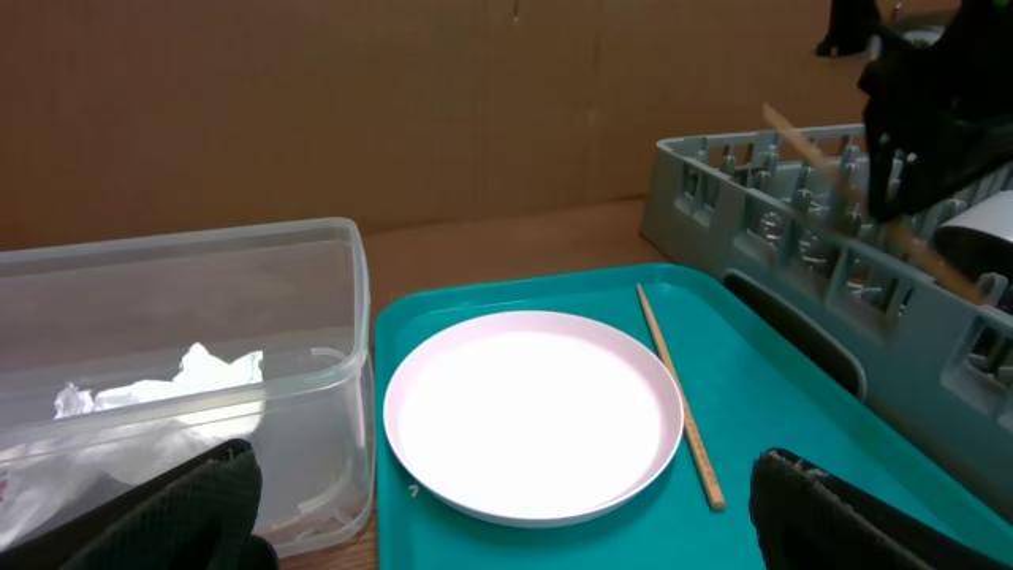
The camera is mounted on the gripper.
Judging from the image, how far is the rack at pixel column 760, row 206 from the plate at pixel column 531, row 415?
About 10.1 inches apart.
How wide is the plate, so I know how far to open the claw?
It measures about 7.1 inches.
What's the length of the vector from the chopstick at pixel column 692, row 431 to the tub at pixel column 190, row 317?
Close to 13.9 inches.
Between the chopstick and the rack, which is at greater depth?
It would be the rack.
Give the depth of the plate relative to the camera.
It's about 13.1 inches away.
